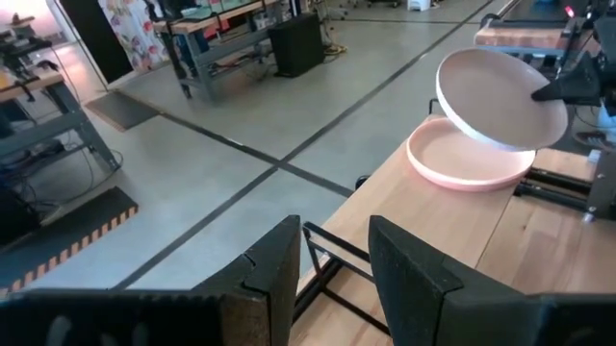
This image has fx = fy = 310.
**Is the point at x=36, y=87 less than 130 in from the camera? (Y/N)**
Y

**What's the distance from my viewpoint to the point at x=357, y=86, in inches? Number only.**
131.1

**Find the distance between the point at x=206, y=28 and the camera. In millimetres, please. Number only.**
3226

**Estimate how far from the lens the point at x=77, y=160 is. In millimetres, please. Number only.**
2873

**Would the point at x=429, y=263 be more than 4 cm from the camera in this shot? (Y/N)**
Y

